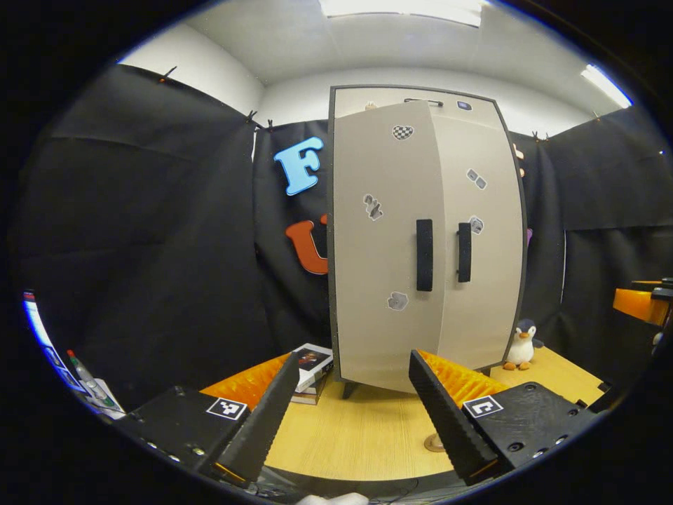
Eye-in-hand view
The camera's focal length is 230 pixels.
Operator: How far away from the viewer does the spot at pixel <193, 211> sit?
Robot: 741 mm
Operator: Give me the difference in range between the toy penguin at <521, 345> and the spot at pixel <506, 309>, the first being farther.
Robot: 107 mm
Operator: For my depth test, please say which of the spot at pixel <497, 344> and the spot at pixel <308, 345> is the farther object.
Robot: the spot at pixel <308, 345>
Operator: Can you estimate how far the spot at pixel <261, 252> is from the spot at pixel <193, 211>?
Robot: 439 mm
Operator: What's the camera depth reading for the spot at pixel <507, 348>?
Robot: 439 mm
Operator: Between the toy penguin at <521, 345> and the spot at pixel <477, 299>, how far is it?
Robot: 458 mm
